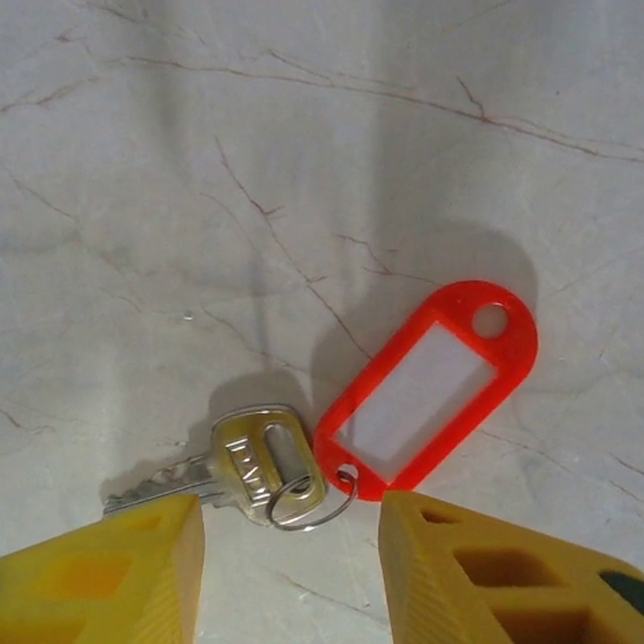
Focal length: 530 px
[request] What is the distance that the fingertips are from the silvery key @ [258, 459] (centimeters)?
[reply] 1.7
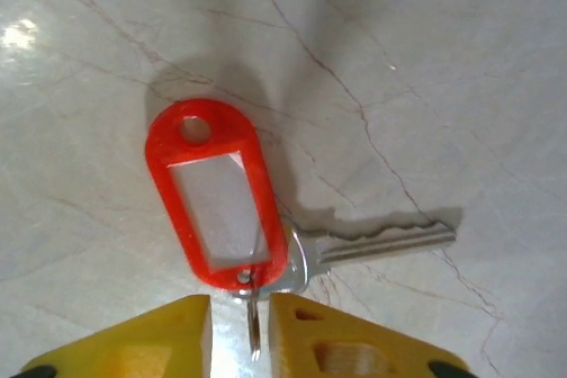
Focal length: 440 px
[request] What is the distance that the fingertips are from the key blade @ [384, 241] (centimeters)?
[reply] 3.7
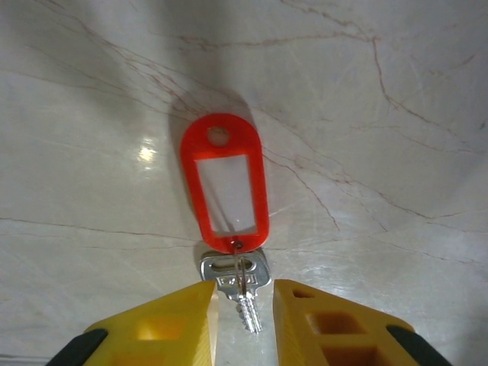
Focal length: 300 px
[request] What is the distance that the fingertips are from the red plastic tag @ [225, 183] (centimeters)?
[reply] 3.6
